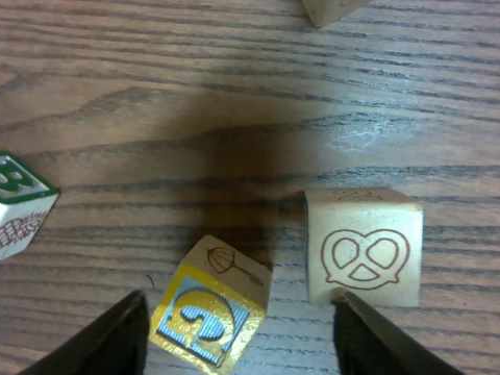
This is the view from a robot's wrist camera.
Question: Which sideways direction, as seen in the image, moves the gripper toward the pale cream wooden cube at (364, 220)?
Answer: Right

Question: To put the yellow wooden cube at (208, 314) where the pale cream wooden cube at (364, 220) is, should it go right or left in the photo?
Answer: Right

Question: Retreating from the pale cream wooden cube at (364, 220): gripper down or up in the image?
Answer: Down

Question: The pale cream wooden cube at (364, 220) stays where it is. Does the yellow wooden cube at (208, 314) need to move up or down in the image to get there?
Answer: Up

